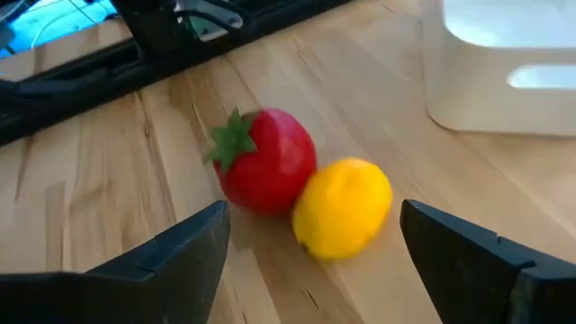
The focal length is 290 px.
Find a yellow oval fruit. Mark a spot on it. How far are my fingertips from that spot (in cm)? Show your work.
Where the fingertips would meet: at (321, 211), depth ≈ 10.9 cm
Yellow oval fruit: at (345, 201), depth ≈ 16.1 cm
Forward = object depth - fingertip depth = 16.1 - 10.9 = 5.2 cm
Right of the fingertips ≈ 1.8 cm
Down from the fingertips ≈ 0.3 cm
Straight-line distance = sqrt(forward^2 + right^2 + down^2) = sqrt(5.2^2 + 1.8^2 + 0.3^2) = 5.5 cm
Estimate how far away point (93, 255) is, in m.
0.21
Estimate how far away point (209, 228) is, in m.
0.08
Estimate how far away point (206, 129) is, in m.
0.27
